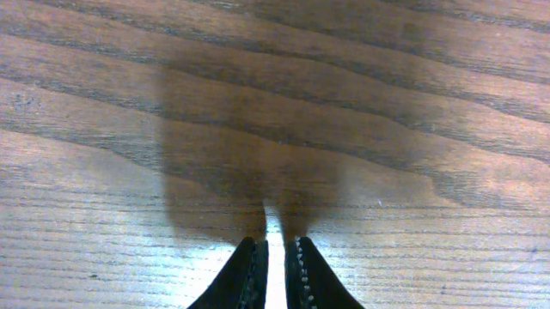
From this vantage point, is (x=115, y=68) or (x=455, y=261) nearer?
(x=115, y=68)

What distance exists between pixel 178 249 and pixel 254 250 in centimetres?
2.8

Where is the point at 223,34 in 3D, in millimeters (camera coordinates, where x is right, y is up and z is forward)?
(-16, 36, 83)

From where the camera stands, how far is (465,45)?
0.290 feet

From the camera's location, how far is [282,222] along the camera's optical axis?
0.099 meters

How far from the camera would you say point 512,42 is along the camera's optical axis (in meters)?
0.089

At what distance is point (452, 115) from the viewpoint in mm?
94

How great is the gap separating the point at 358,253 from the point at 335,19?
3.22 inches

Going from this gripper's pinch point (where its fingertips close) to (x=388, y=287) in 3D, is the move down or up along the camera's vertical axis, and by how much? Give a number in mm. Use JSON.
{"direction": "down", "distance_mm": 19}

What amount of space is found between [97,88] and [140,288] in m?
0.072

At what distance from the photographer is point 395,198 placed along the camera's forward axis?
100mm

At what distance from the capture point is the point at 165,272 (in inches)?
3.97

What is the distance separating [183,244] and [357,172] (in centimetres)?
6.6

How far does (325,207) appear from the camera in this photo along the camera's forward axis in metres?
0.099

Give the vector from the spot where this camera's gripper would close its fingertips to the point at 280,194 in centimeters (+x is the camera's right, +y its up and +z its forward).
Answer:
(0.2, 2.0, 0.1)

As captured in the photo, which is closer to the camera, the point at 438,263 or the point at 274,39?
the point at 274,39

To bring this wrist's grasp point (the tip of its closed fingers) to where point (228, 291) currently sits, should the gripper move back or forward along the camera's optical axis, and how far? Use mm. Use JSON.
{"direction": "back", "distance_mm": 34}

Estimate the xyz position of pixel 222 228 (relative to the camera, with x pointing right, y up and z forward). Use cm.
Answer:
(-1.9, -2.6, 9.8)

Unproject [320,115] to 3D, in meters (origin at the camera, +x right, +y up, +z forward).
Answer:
(0.014, 0.013, 0.091)

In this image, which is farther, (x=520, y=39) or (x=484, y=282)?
(x=484, y=282)

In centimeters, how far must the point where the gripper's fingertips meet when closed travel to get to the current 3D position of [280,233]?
0.8

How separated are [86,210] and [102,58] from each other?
0.050 metres

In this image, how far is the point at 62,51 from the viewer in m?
0.081

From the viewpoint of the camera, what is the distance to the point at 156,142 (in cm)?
8.9

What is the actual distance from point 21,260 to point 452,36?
6.37 inches
